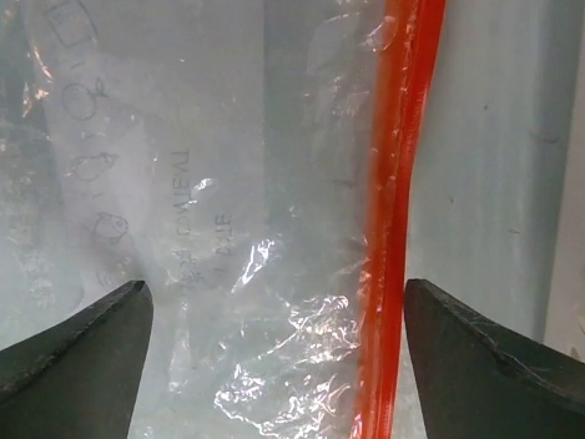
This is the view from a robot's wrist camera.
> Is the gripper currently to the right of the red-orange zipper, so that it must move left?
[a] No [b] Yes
[a] No
